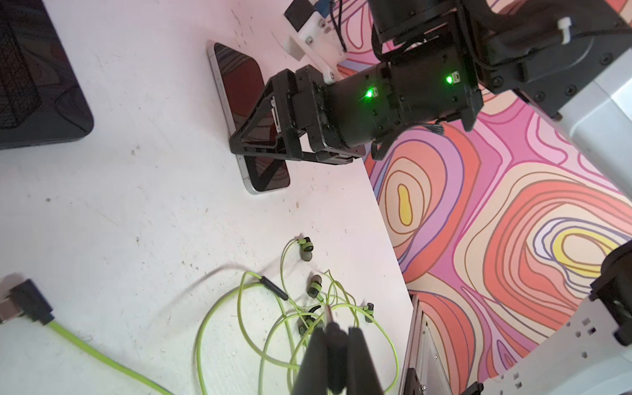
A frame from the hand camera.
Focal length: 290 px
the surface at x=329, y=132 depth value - 24cm
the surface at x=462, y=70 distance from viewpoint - 20cm
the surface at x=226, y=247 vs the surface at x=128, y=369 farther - The surface at x=226, y=247
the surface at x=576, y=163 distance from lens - 50cm
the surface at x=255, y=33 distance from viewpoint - 38cm
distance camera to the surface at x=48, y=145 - 16cm
